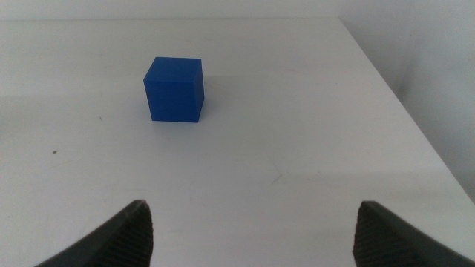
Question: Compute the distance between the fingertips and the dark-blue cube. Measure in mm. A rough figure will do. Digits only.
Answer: 248

